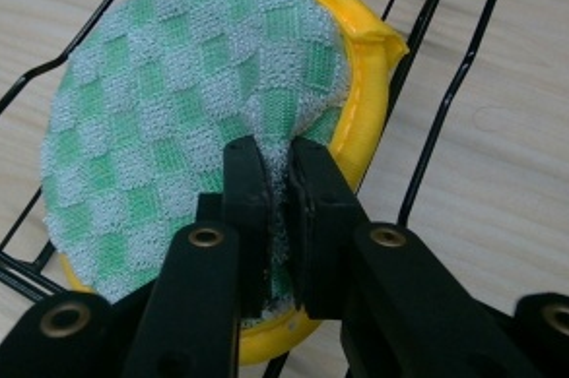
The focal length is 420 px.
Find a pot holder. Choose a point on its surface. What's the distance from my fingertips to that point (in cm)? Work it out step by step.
Where the fingertips would meet: pixel (267, 169), depth ~ 11.2 cm
Pot holder: pixel (241, 51), depth ~ 11.4 cm
Forward = object depth - fingertip depth = 11.4 - 11.2 = 0.2 cm
Right of the fingertips ~ -0.7 cm
Down from the fingertips ~ -3.2 cm
Distance = sqrt(forward**2 + right**2 + down**2) = sqrt(0.2**2 + (-0.7)**2 + (-3.2)**2) = 3.3 cm
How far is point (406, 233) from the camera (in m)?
0.07
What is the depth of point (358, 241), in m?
0.07
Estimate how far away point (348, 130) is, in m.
0.12
